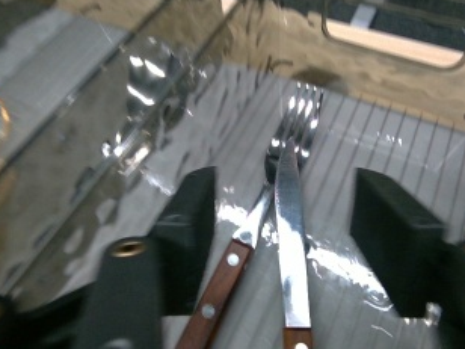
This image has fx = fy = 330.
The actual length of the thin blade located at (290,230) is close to 10.2 cm.
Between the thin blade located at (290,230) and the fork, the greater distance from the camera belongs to the fork.
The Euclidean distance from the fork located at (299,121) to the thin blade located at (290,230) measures 7.7 cm.
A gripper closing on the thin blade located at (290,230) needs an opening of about 1.4 cm.
